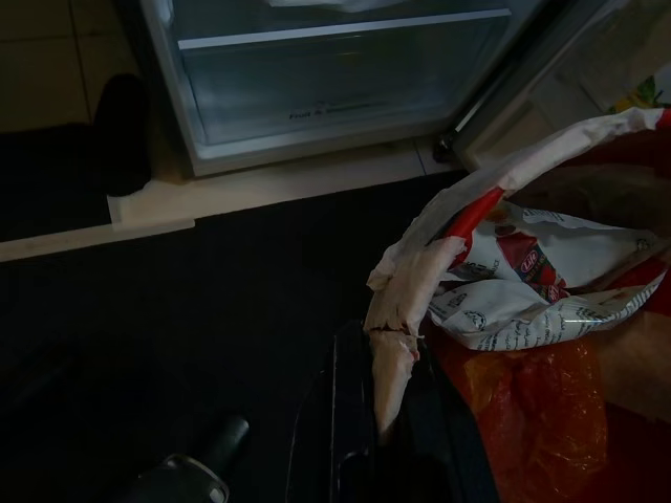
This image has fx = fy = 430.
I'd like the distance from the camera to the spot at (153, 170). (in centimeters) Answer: The camera is 79.4 centimeters from the spot at (153, 170).
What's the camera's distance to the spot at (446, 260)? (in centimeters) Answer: Approximately 7.6 centimeters.
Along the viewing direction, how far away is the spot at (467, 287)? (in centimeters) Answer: It's 11.2 centimeters away.
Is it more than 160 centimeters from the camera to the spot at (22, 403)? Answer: no
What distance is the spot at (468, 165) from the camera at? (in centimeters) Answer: Roughly 85.7 centimeters from the viewpoint.
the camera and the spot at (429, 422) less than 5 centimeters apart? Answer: no
